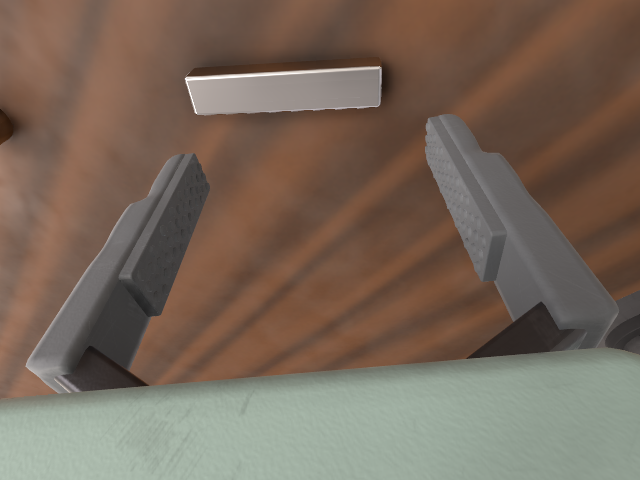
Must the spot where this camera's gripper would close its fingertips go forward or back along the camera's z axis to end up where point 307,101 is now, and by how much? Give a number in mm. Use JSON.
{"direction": "forward", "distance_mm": 50}

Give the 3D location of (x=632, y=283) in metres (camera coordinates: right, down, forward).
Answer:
(0.232, 0.032, 0.271)

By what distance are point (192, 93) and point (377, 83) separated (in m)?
0.091

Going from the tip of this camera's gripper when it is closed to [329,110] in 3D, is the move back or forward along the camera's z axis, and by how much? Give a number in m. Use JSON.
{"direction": "forward", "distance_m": 0.068}

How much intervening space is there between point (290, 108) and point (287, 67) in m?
0.019

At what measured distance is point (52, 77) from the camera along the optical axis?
0.650 ft

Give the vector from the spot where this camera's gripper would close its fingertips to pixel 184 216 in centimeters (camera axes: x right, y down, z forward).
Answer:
(-3.9, 2.3, -1.7)

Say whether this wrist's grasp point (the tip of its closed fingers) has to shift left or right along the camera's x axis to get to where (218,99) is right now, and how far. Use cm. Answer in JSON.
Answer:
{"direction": "left", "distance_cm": 4.8}

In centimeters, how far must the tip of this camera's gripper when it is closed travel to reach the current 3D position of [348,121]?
8.2

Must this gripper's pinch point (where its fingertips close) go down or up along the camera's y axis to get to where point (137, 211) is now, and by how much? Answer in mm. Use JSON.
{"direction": "down", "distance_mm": 22}

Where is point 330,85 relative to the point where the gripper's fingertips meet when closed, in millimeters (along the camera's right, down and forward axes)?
(8, -43, 44)

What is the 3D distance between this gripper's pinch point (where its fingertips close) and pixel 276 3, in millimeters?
88

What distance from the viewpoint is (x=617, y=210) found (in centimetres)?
22.9

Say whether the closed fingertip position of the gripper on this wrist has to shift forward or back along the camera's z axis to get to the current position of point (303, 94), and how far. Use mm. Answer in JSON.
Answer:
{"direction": "forward", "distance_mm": 47}

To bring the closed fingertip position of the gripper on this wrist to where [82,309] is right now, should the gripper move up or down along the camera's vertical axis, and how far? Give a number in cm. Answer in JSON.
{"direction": "down", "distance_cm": 4.5}

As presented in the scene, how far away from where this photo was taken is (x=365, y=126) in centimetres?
20.4

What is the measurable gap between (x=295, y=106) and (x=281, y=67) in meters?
0.019

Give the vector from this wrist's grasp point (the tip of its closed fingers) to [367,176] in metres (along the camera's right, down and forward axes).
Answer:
(0.032, -0.009, 0.094)

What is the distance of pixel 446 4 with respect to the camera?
16.4 centimetres

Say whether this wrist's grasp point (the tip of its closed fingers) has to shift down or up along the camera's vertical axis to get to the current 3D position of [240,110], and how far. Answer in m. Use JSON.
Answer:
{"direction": "up", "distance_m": 0.036}
